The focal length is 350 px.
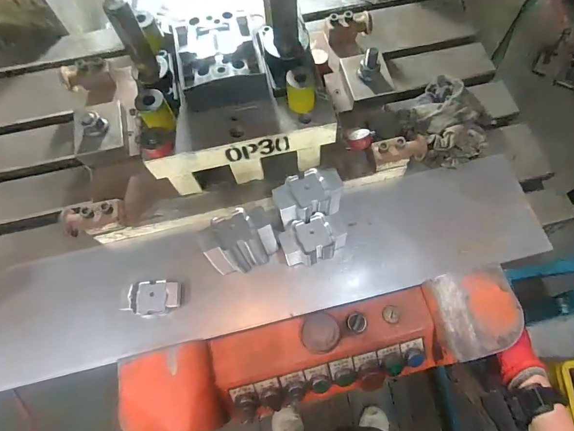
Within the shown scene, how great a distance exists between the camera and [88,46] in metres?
0.832

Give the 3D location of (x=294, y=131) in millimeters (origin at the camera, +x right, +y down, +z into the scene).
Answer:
(13, -123, 536)

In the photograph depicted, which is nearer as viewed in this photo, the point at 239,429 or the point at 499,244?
the point at 499,244

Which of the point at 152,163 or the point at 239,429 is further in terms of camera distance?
the point at 239,429

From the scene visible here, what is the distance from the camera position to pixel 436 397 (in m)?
1.184

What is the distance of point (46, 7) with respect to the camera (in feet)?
2.566

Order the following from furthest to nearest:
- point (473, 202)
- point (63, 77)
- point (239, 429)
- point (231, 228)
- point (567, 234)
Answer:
point (567, 234)
point (239, 429)
point (63, 77)
point (473, 202)
point (231, 228)

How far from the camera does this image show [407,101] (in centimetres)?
70.0

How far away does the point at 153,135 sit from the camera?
506 millimetres

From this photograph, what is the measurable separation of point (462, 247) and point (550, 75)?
1.949 m

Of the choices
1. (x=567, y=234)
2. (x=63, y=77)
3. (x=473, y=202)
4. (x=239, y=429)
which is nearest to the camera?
(x=473, y=202)

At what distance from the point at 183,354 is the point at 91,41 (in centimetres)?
73.9

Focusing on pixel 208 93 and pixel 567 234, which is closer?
pixel 208 93

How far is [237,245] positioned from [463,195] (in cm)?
41.4

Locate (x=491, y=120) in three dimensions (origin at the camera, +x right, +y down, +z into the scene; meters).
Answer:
(0.398, -0.183, 0.667)

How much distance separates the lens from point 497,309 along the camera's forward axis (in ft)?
1.614

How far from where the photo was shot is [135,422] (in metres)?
0.462

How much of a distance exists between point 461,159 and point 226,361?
531mm

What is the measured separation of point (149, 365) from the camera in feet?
1.623

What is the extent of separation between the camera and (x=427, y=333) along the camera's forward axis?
1.822 feet

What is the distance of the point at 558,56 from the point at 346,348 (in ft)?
7.079

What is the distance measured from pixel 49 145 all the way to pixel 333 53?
1.948 ft

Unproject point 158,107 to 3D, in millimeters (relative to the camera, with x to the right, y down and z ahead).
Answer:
(-173, -145, 504)
